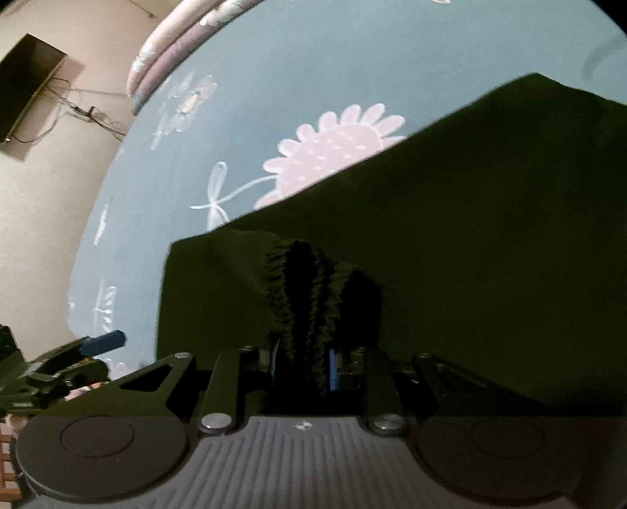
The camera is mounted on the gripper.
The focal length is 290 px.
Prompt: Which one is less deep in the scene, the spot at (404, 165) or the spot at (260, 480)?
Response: spot at (260, 480)

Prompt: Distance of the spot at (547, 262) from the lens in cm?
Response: 11.0

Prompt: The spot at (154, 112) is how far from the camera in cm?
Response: 76.0

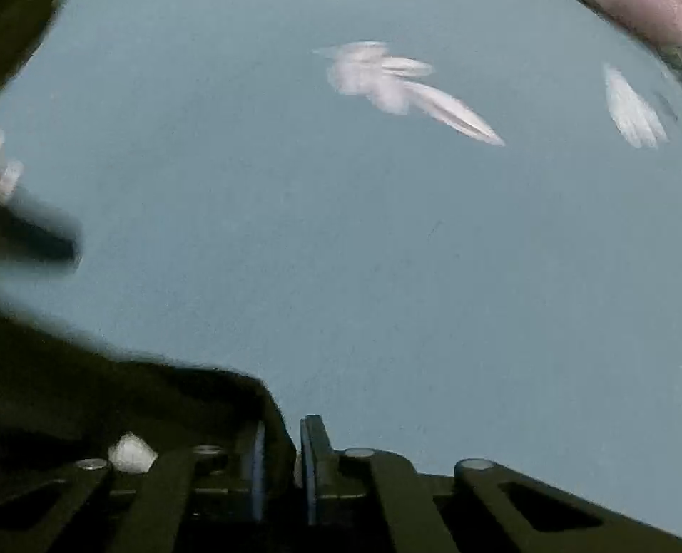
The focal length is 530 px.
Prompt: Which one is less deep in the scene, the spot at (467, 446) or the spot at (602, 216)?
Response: spot at (467, 446)

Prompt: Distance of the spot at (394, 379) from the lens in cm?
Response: 20.4

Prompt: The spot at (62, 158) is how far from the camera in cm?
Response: 21.8

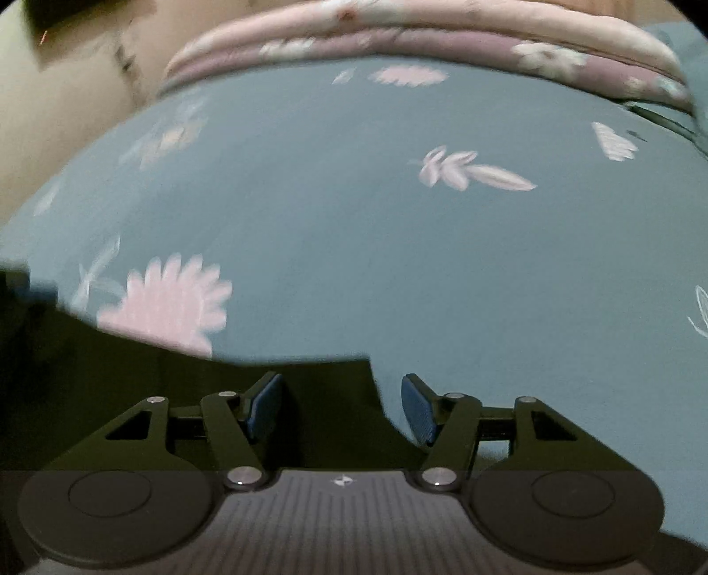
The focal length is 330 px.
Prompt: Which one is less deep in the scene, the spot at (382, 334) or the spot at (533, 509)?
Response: spot at (533, 509)

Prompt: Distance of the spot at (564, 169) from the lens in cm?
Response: 27.2

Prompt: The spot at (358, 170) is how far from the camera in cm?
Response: 30.9

